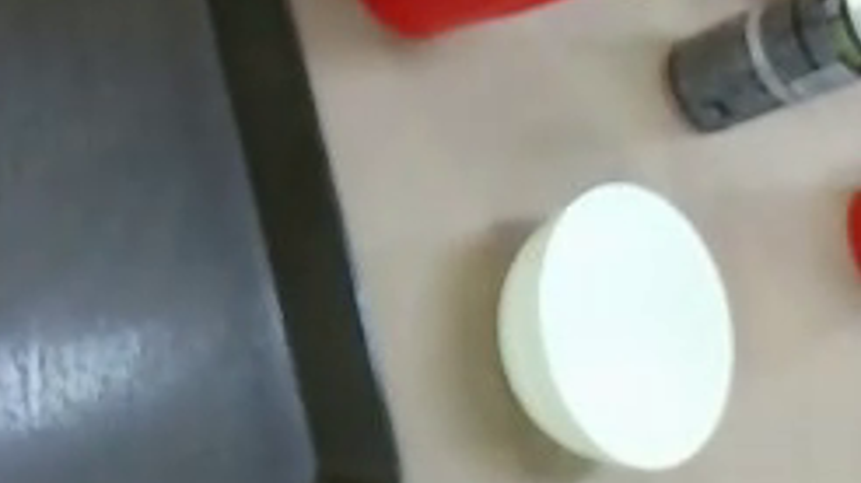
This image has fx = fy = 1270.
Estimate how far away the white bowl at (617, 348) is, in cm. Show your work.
Real span ≈ 11.8 cm
Opposite edges: (617, 183), (617, 463)
Span in the image = 463 - 183 = 280 px
Depth = focal length * real span / span in the image = 1270 * 11.8 / 280 = 53.5 cm
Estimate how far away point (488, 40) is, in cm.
55.7
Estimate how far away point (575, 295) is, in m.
0.503
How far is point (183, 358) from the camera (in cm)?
43.5
